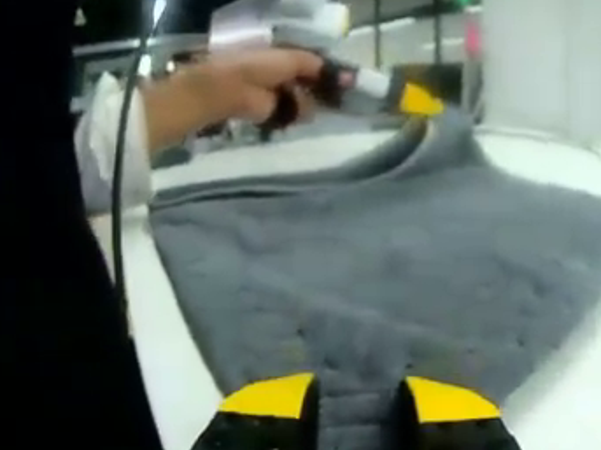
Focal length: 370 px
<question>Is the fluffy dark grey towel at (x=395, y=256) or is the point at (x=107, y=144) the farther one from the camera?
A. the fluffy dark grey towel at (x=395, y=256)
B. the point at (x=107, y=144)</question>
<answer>B</answer>
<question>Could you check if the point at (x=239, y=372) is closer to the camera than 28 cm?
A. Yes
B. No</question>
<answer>A</answer>
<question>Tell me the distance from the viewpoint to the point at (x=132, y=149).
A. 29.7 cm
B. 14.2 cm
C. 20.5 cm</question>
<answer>A</answer>
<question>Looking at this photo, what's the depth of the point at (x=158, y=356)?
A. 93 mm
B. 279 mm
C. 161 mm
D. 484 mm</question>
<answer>C</answer>
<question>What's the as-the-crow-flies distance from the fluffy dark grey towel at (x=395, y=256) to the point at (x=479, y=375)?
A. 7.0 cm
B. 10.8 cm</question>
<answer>B</answer>
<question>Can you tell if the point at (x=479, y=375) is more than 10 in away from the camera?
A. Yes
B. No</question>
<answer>B</answer>
